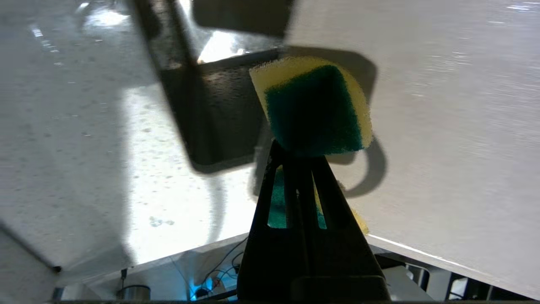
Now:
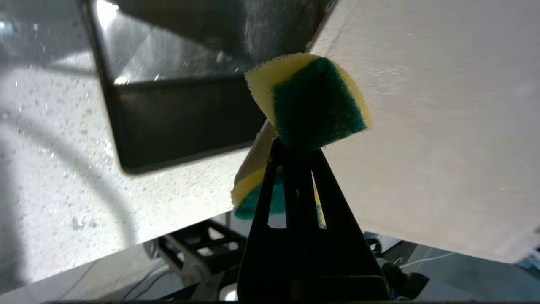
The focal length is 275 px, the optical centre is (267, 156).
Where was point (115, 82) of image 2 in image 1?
[199, 59]
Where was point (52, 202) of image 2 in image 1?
[128, 202]
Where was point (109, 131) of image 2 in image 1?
[174, 127]
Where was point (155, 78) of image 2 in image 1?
[239, 52]
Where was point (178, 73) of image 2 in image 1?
[263, 44]
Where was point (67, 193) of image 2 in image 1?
[141, 193]
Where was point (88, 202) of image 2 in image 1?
[163, 202]
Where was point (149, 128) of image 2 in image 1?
[228, 112]
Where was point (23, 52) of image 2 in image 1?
[67, 45]
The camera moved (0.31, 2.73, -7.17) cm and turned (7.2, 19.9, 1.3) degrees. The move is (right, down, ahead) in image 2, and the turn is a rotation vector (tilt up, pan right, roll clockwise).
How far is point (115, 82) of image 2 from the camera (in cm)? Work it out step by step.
Match in image 1: (199, 59)
Lens distortion: small
Without the rotation = (199, 59) rotated by (-7.2, -19.9, -1.3) degrees = (86, 87)
Shift in x = 86 - 115 = -29 px
Pixels from centre = 86 - 267 = -181 px
Depth = (focal length × move right - pixels from centre × move ahead) / shift = (275 × 0.31 - (-181) × (-7.17)) / (-29) = (85.25 - 1297.77) / (-29) = -1212.52 / (-29) = 41.8 cm
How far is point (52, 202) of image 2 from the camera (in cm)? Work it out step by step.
Match in image 1: (128, 202)
Lens distortion: small
Without the rotation = (128, 202) rotated by (-7.2, -19.9, -1.3) degrees = (-32, 265)
Shift in x = -32 - 52 = -84 px
Pixels from centre = -32 - 267 = -299 px
Depth = (focal length × move right - pixels from centre × move ahead) / shift = (275 × 0.31 - (-299) × (-7.17)) / (-84) = (85.25 - 2143.83) / (-84) = -2058.58 / (-84) = 24.5 cm
